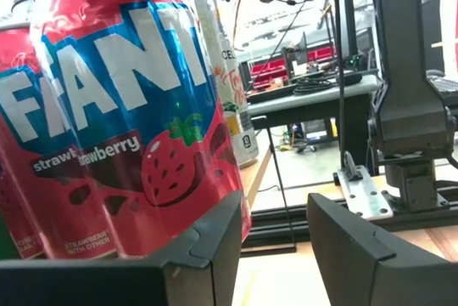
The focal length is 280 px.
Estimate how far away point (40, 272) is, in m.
0.034
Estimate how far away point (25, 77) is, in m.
0.118
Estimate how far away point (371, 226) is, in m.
0.074
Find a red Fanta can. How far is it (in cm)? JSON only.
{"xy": [120, 54], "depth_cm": 10.7}
